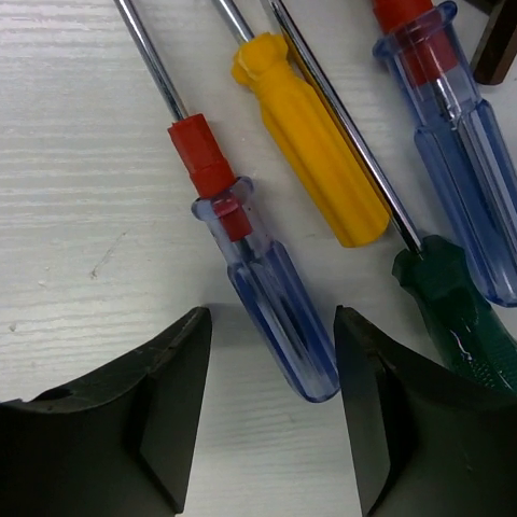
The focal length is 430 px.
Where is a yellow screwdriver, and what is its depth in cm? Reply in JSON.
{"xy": [299, 124], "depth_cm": 12.0}
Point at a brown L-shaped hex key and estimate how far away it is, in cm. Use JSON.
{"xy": [515, 18], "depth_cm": 12.0}
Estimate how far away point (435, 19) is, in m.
0.112
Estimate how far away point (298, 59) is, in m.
0.124
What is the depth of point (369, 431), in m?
0.091
